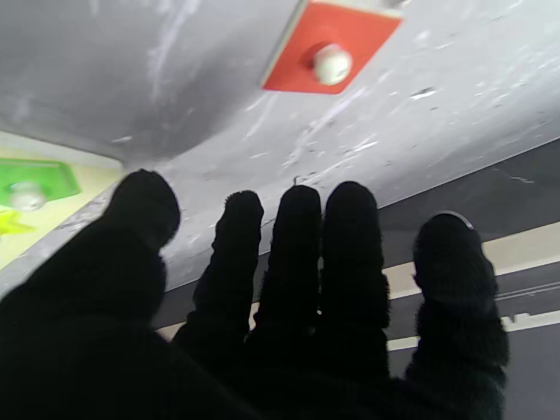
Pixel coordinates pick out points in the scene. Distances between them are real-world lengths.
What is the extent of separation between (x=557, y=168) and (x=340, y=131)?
0.31 m

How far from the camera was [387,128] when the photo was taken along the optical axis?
0.692 feet

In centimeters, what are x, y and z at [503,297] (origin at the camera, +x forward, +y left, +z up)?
(37.8, -24.5, -9.7)

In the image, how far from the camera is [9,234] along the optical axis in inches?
6.81

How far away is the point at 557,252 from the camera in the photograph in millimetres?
360

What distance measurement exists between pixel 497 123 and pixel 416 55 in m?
0.16

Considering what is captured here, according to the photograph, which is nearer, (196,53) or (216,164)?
(196,53)

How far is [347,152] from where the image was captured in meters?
0.23

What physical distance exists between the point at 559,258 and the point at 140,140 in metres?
0.42

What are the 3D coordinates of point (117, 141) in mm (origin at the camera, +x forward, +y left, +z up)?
(134, 72, 31)

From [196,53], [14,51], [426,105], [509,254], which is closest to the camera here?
[14,51]

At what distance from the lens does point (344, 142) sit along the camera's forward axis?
0.21 meters

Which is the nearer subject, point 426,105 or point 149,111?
point 149,111

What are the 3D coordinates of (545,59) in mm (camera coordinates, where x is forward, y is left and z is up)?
(192, -149, 85)

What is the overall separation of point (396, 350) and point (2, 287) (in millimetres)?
449

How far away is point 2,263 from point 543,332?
1.662 ft

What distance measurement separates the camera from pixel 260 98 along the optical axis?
139 millimetres

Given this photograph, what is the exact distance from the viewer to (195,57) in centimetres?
10.7

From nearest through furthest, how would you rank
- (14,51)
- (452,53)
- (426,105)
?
1. (14,51)
2. (452,53)
3. (426,105)

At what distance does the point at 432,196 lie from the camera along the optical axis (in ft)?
1.35

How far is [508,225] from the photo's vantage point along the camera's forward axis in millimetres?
380

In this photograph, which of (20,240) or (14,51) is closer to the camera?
(14,51)

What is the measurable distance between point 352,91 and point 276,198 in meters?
0.13
